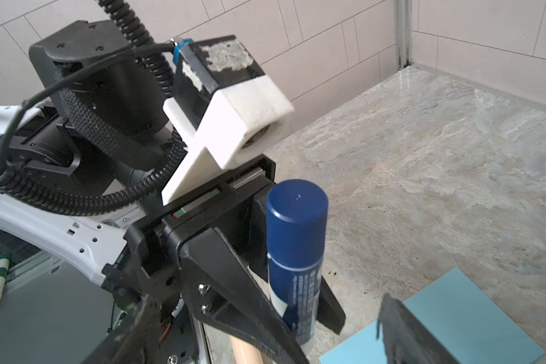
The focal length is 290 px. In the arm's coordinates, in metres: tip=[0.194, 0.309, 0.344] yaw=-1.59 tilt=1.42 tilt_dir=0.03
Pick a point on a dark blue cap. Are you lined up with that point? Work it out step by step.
Dark blue cap: at (297, 253)
Spot straight below the gripper: below the image
Gap right in the image ~ 0.012 m
Gap up in the image ~ 0.023 m
Image right, in the arm's axes = (cos(yaw), sin(yaw)) = (cos(-1.59), sin(-1.59)) = (-0.019, -1.000)
Image up, in the arm's axes = (-sin(yaw), cos(yaw)) = (1.000, -0.019)
Move = gap right * image right + gap up * image up = 0.012 * (-0.019, -1.000) + 0.023 * (1.000, -0.019) = (0.023, -0.012) m
Target = tip + move = (0.194, 0.309) + (0.023, -0.012) = (0.217, 0.297) m
Distance to move = sqrt(0.023**2 + (-0.012)**2) = 0.026 m
Lined up (within 0.02 m)? 0.026 >= 0.02, so no
